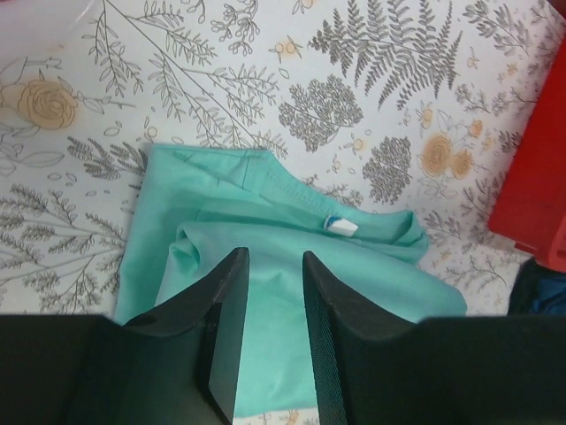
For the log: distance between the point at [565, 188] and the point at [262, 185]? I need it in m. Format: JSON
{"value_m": 0.299}

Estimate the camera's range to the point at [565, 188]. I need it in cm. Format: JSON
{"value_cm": 33.2}

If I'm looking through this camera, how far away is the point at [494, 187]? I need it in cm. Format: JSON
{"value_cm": 38.9}

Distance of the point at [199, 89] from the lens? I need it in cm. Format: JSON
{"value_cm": 22.4}

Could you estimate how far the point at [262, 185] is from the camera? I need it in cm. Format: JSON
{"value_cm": 26.0}

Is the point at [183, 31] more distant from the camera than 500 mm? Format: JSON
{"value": false}

